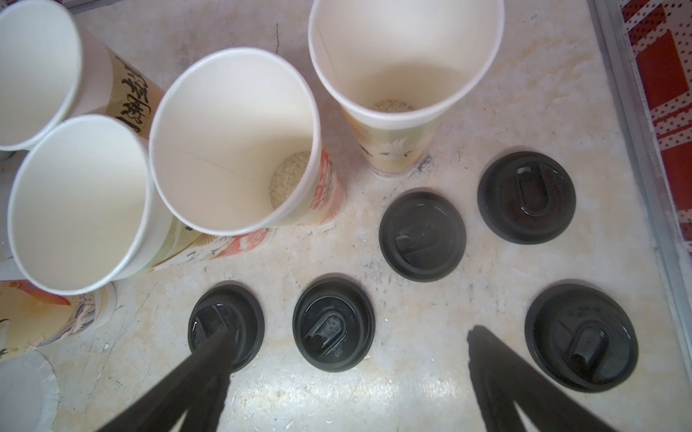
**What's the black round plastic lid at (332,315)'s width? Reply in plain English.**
The true width of the black round plastic lid at (332,315) is 0.086 m.

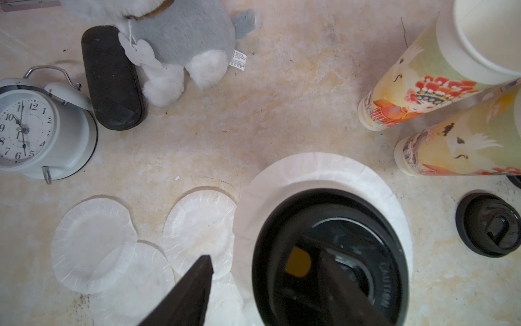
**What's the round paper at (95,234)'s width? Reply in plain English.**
The true width of the round paper at (95,234) is 0.118 m.

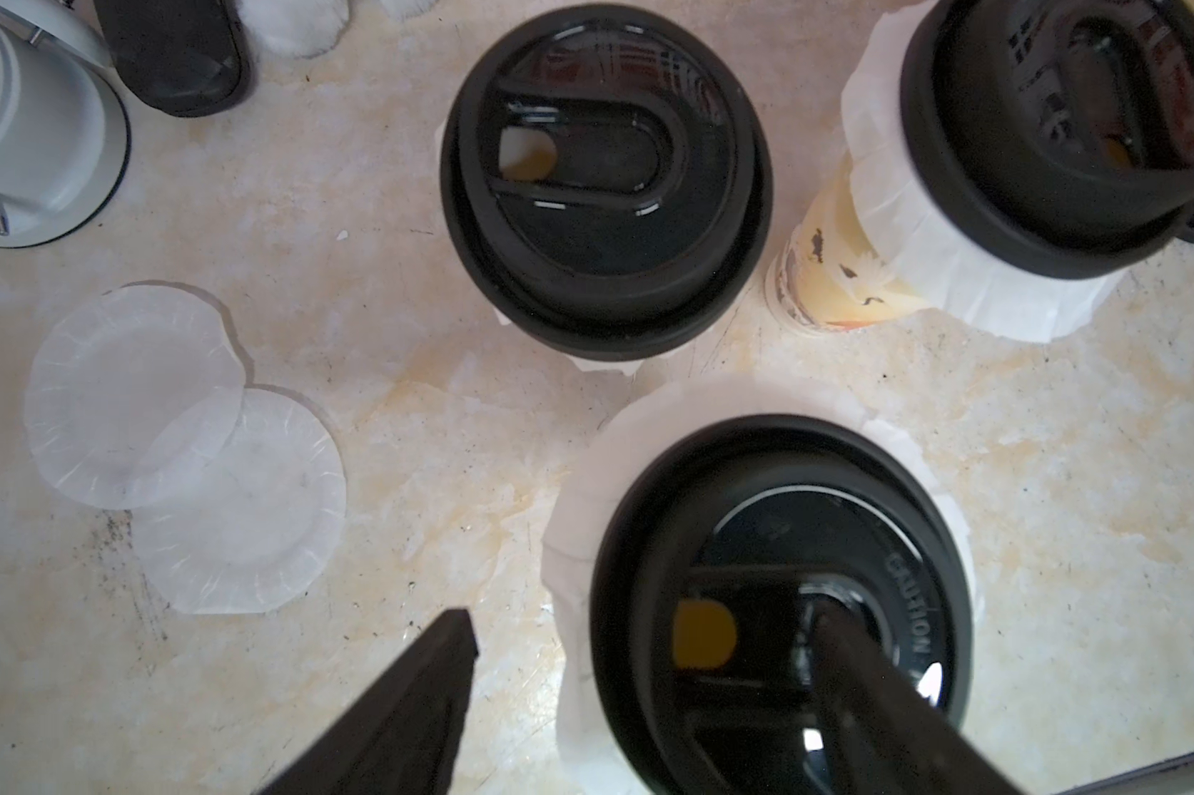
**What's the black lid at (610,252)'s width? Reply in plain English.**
The true width of the black lid at (610,252) is 0.081 m.

